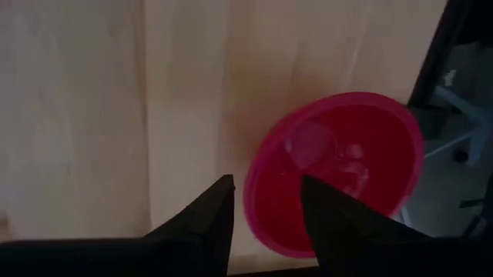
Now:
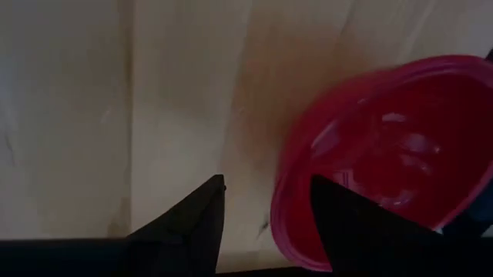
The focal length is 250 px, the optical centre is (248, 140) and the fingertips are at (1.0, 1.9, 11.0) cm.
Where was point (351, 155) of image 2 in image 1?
[308, 161]
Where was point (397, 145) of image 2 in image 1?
[342, 153]
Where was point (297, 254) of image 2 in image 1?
[278, 246]
